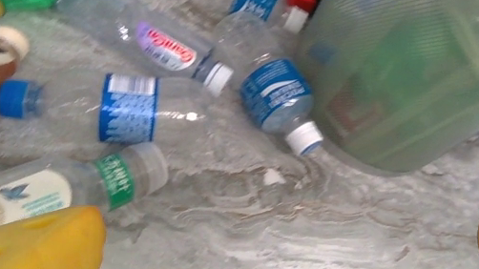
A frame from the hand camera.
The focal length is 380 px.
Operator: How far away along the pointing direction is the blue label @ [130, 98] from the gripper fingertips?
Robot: 19 cm
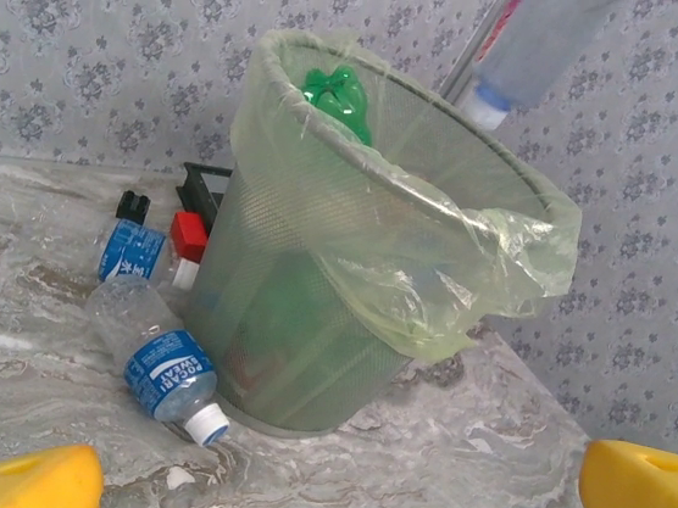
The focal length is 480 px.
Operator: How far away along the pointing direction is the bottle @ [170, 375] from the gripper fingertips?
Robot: 24 cm
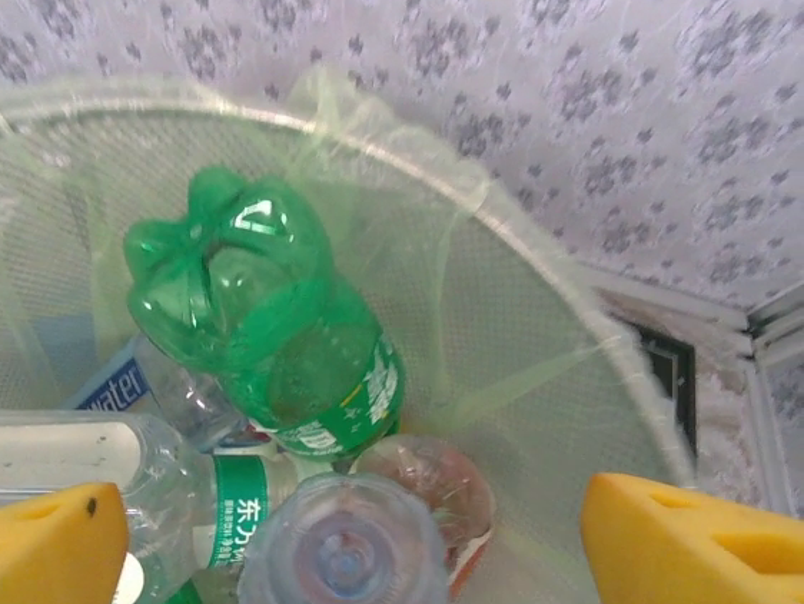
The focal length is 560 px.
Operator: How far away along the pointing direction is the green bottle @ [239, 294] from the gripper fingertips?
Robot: 7 cm
